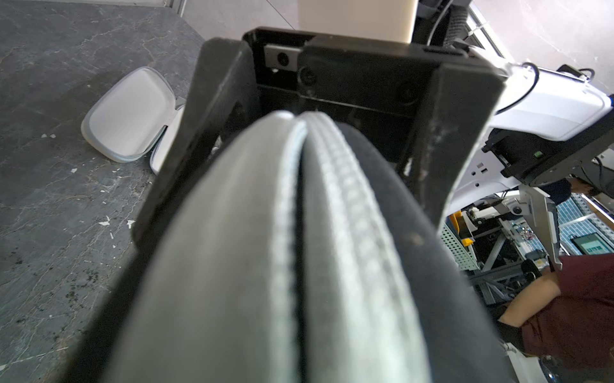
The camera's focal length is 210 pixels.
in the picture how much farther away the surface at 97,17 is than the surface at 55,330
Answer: Around 22.2 cm deeper.
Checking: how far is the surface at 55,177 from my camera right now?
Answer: Approximately 25.4 cm.
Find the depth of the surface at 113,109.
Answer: The camera is 29.1 cm from the surface at 113,109.
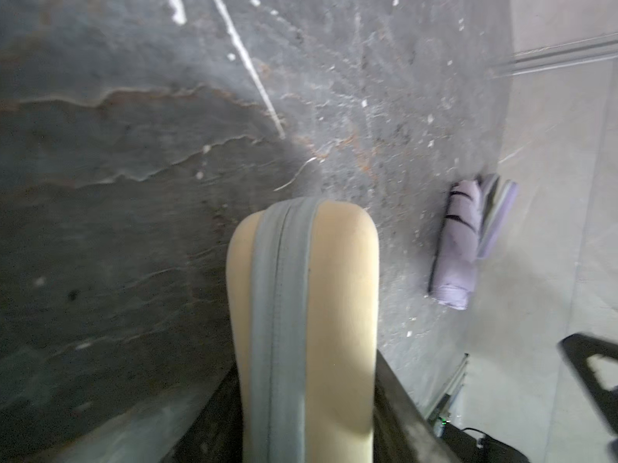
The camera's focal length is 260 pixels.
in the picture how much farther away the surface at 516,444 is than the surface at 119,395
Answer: Around 54.3 cm deeper.
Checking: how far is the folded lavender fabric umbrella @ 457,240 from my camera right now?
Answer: Approximately 33.6 cm.
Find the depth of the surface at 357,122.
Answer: The camera is 16.8 cm from the surface at 357,122.
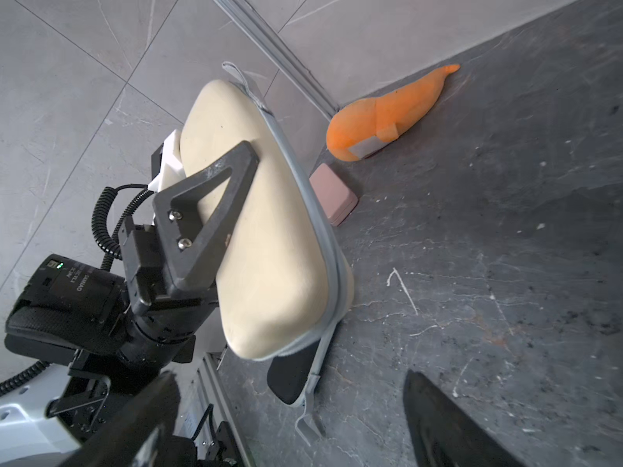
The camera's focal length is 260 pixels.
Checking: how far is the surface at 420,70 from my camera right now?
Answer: Approximately 53.9 cm.
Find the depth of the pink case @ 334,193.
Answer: The camera is 50.6 cm from the pink case @ 334,193.
